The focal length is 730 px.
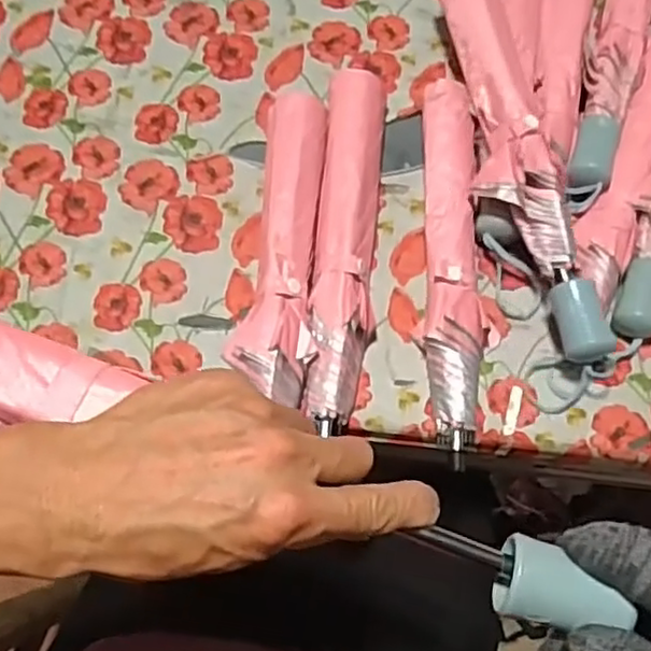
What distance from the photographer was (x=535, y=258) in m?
0.570

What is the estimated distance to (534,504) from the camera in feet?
4.099

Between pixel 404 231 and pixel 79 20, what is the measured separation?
1.242 feet

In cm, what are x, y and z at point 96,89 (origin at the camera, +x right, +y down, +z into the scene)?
(-20.7, -21.4, 70.0)

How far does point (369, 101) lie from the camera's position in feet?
2.109

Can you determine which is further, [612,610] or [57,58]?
[57,58]

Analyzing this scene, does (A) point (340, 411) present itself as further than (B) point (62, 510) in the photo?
Yes

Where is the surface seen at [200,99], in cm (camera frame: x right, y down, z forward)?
(-11.3, -20.6, 69.6)

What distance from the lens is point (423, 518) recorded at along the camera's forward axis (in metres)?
0.315

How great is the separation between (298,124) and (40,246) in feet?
0.785

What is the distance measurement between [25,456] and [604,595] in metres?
0.244

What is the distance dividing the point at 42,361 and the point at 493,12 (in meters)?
0.493

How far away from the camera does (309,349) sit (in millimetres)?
558

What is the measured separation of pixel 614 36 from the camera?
658 millimetres

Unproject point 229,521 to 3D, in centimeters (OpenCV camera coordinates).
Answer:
(-3.6, 7.4, 27.3)

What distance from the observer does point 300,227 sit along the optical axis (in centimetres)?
59.9

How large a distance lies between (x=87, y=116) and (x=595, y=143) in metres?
0.451

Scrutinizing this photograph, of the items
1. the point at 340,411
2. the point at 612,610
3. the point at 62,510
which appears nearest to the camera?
the point at 62,510

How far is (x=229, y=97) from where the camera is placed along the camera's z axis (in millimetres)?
698

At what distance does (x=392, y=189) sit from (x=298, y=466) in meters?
0.410

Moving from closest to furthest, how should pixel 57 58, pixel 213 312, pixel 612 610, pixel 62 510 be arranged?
pixel 62 510
pixel 612 610
pixel 213 312
pixel 57 58

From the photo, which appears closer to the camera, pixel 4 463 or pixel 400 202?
pixel 4 463

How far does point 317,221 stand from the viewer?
0.620 m
